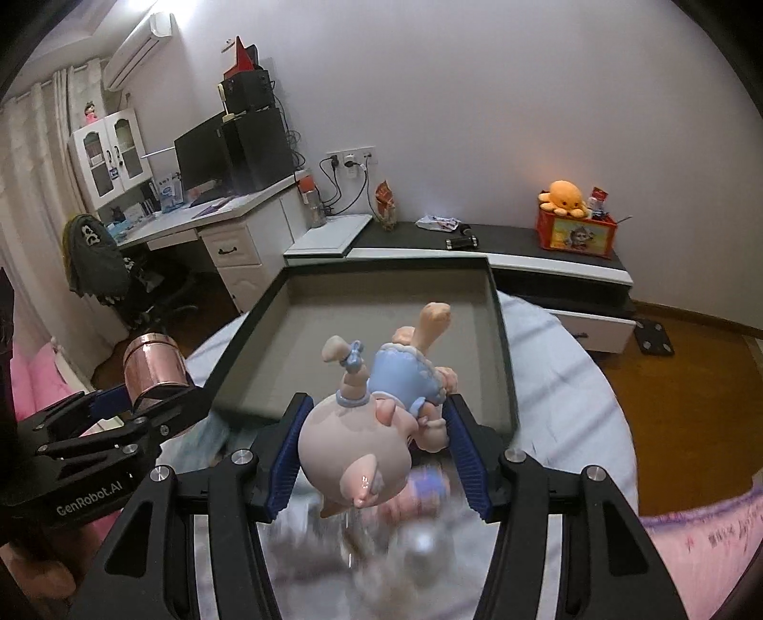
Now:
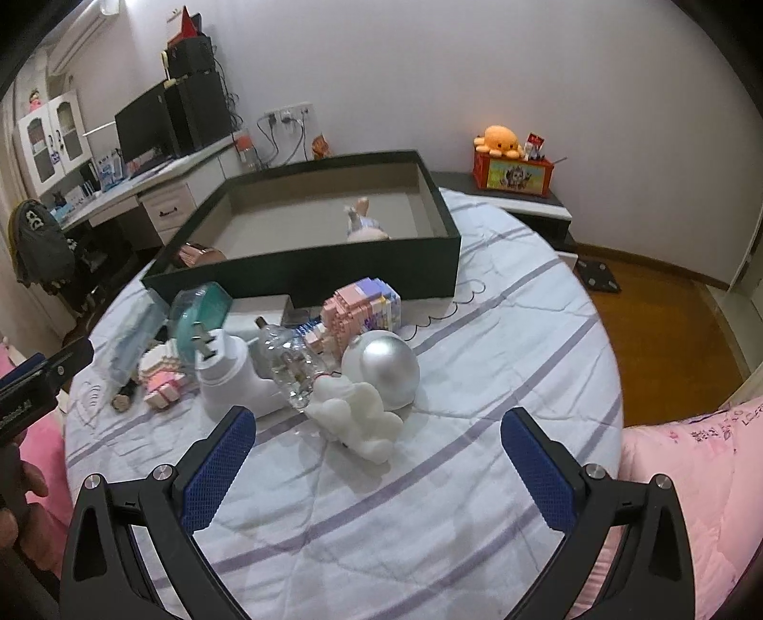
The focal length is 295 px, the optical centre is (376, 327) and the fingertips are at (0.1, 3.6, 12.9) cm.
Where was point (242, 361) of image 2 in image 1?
[302, 533]
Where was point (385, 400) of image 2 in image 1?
[419, 582]
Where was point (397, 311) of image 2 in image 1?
[446, 495]
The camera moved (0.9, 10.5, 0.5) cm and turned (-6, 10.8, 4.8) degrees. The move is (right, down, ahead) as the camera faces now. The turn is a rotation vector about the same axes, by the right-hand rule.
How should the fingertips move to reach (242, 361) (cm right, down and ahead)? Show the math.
Match in image 1: (302, 533)
Lens distortion: too large to triangulate
Depth ≈ 15.3 cm
Right of the camera ≈ -7.6 cm
Down from the camera ≈ 1.9 cm
Offset = (right, down, depth) - fingertips = (-7.6, 1.9, 15.3) - (0.1, 3.6, 12.9) = (-7.7, -1.7, 2.4) cm
Between the fingers? no
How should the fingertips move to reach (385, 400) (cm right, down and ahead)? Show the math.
Match in image 1: (419, 582)
Lens distortion: too large to triangulate
Depth ≈ 14.4 cm
Right of the camera = (x - centre x) * depth / focal length = (385 - 376) * 14.4 / 295 = 0.4 cm
Down from the camera = (y - centre y) * depth / focal length = (400 - 327) * 14.4 / 295 = 3.6 cm
Offset = (right, down, depth) - fingertips = (0.4, 3.6, 14.4) - (0.1, 3.6, 12.9) = (0.3, 0.0, 1.5) cm
Between the fingers? maybe
